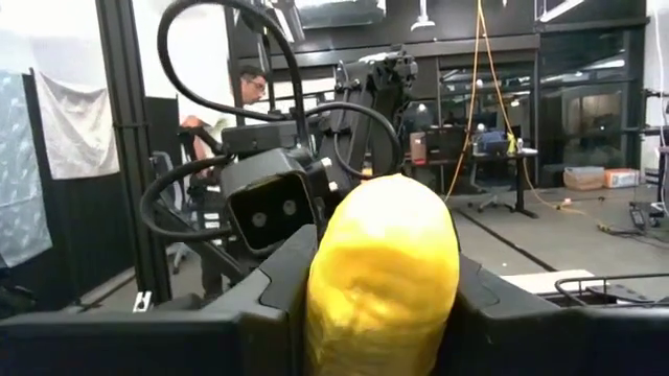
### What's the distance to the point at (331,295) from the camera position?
0.2 feet

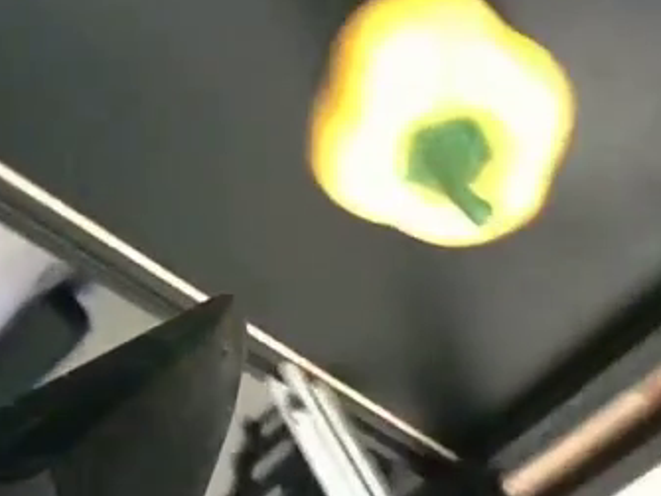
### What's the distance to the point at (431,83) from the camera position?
0.6 feet

